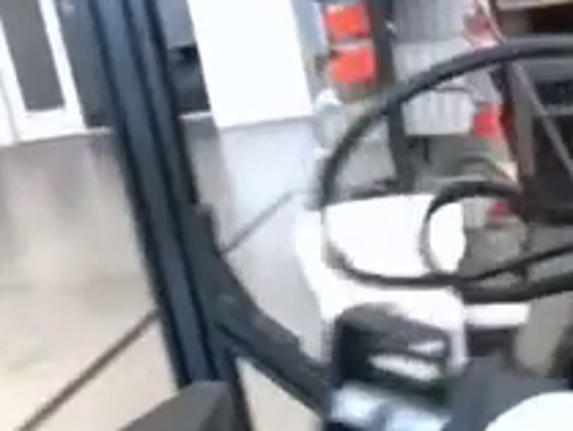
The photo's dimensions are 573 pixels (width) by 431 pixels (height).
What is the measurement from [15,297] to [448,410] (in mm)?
4256

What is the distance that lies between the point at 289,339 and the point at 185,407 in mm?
457

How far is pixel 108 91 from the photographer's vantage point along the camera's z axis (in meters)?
0.52

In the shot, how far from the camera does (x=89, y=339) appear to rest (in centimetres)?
358.3

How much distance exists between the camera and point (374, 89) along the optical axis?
2.52 meters

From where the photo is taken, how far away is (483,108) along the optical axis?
8.447 ft

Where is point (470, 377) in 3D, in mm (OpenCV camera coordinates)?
(49, 43, 228)

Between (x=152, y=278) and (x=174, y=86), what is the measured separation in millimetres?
116

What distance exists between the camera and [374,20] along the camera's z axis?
2.46 meters

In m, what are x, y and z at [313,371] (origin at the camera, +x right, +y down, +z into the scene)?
(0.018, 0.097, 0.544)

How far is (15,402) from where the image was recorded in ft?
10.22

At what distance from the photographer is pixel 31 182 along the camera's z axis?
17.452 ft

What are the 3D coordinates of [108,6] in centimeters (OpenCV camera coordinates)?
(-9.8, -11.5, 50.6)

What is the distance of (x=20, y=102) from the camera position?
509.8cm

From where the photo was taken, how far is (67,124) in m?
5.06
